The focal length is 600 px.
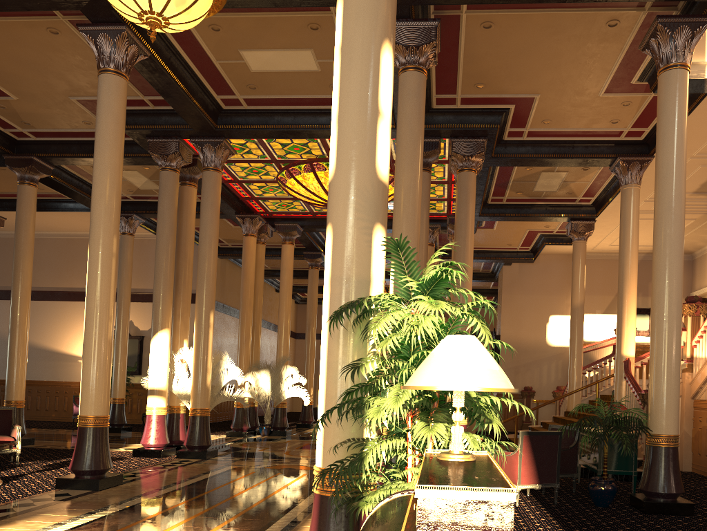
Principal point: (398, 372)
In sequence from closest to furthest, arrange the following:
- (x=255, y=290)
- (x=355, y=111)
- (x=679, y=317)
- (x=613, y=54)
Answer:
(x=355, y=111) < (x=679, y=317) < (x=613, y=54) < (x=255, y=290)

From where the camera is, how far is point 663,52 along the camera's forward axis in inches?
288

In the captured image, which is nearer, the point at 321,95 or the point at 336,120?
the point at 336,120

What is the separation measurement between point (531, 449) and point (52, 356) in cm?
1844

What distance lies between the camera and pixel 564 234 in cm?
1805

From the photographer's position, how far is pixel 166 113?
10.7 metres

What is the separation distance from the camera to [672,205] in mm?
7201

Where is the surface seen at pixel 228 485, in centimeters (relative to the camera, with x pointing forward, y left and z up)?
(815, 232, -153)

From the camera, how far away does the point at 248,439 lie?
50.0 ft

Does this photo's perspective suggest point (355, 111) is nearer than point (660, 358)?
Yes

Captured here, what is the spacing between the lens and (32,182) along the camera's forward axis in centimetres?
1237

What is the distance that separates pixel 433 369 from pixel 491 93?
9025 mm

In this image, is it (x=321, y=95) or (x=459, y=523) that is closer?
(x=459, y=523)

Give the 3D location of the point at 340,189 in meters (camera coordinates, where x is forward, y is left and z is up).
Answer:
(3.34, 0.35, 1.02)

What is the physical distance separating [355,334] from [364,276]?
33cm

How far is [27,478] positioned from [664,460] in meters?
8.38

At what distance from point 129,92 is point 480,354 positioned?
34.3 ft

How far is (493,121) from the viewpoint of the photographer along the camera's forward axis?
1033cm

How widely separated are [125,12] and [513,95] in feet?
21.0

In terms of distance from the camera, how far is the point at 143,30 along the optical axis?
26.3 ft

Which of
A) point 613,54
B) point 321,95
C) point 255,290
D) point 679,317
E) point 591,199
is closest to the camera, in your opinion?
point 679,317

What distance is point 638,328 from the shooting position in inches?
819

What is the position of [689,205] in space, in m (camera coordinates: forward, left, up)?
(15.41, -7.35, 4.30)
